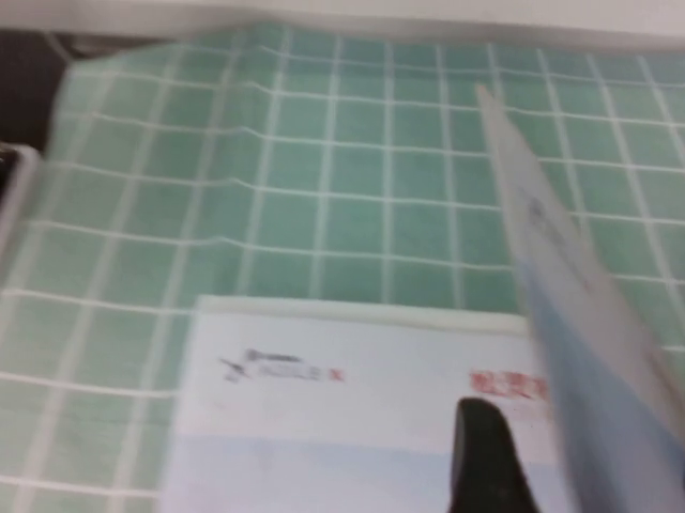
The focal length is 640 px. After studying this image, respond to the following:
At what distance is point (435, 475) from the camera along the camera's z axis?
0.275 m

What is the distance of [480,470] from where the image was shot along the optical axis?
0.283 feet

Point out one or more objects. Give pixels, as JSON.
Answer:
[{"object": "book", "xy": [322, 418]}]
